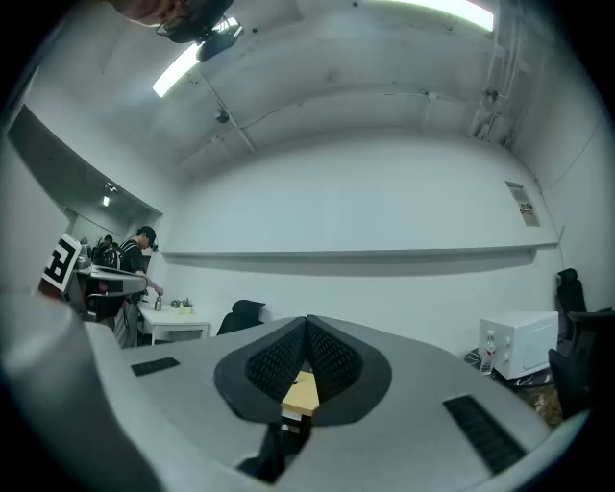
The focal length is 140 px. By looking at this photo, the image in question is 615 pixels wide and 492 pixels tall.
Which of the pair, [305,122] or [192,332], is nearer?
[192,332]

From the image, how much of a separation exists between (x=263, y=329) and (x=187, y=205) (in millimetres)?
2855

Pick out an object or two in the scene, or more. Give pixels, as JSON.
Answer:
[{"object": "table", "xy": [303, 392]}]

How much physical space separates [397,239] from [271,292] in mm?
1094

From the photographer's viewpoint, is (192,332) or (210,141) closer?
(192,332)

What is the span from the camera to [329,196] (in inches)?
48.18

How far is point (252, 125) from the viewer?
1.573 m

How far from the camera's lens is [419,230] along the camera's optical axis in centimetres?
89.9

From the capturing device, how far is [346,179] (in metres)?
1.248

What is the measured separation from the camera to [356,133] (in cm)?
150.1

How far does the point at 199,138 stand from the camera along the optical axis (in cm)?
171.6

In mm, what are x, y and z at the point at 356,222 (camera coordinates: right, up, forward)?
(370, 174, 1063)

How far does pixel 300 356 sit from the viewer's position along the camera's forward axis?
9.2 cm

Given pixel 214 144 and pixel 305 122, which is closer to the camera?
pixel 305 122

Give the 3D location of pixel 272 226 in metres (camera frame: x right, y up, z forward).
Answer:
(-0.311, 0.170, 1.267)

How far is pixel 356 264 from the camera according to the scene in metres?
1.111

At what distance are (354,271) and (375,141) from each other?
1.471 meters

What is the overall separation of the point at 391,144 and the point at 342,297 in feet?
5.480
